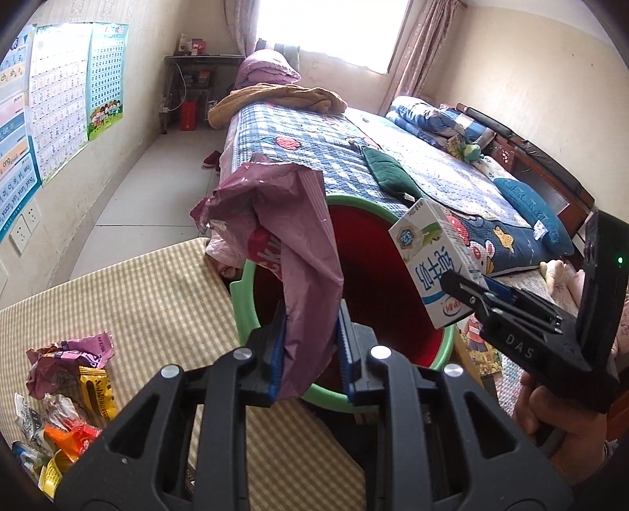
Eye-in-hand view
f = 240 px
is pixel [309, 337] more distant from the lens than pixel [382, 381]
yep

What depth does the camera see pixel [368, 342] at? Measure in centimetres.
8.7

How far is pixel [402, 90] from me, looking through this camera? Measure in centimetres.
223.1

